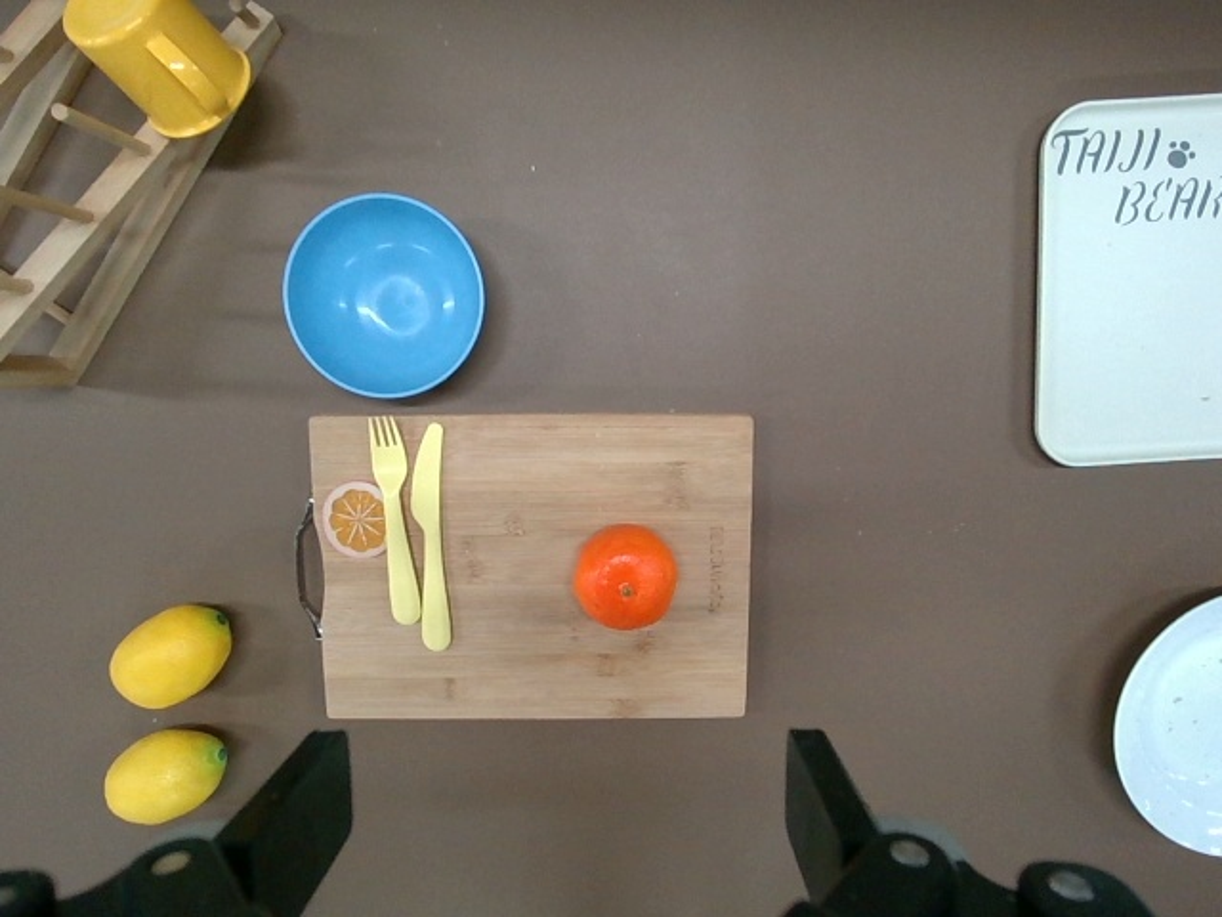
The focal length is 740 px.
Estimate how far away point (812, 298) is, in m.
0.55
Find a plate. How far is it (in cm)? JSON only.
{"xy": [1169, 715], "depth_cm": 59.9}
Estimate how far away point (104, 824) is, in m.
0.60
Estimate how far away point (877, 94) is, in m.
0.53
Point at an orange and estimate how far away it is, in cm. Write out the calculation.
Position in the image: (625, 574)
Edges: (612, 628), (638, 526)
Apparent span = √((638 - 612)² + (628 - 526)²) = 105 px
True span ≈ 7.3 cm
Depth = focal length · true span / apparent span = 740 · 7.3 / 105 = 51.4 cm
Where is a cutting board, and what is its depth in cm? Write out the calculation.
Position in the image: (531, 482)
Edges: (323, 566), (749, 566)
Apparent span = 749 - 323 = 426 px
True span ≈ 32.3 cm
Depth = focal length · true span / apparent span = 740 · 32.3 / 426 = 56.1 cm
